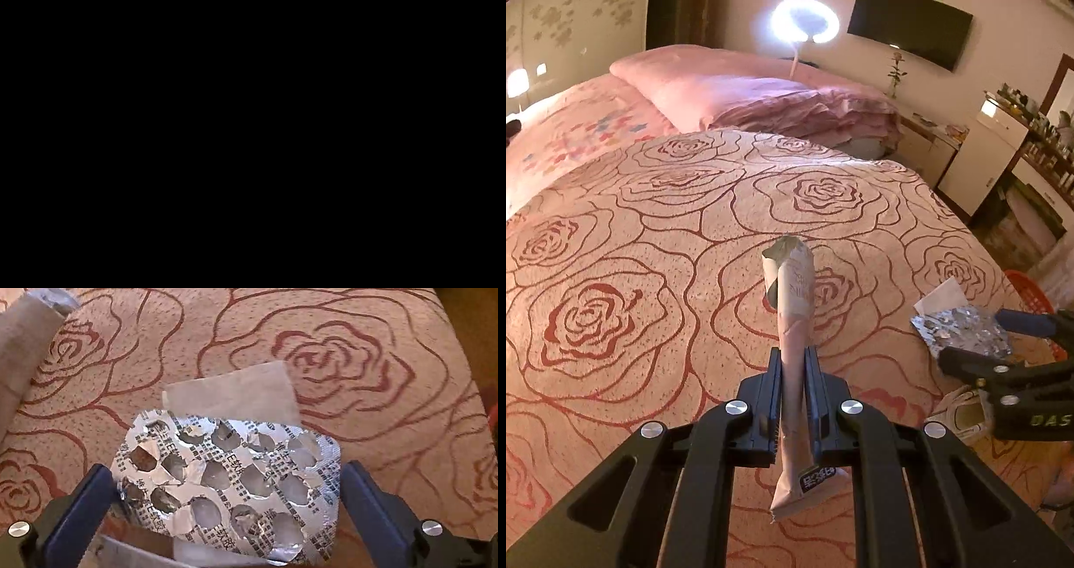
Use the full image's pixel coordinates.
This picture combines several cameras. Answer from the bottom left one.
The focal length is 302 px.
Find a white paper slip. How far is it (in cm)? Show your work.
Location: (234, 387)
Edge pixels: (168, 385), (295, 393)
Span in pixels = sqrt((295 - 168)^2 + (393 - 385)^2) = 127 px
Real span ≈ 5.9 cm
Depth = focal length * real span / span in pixels = 302 * 5.9 / 127 = 14.0 cm
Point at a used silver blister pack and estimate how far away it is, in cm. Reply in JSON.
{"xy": [229, 481], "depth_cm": 11.0}
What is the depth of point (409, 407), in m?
0.13
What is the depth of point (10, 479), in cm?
13.2
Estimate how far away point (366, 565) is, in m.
0.11
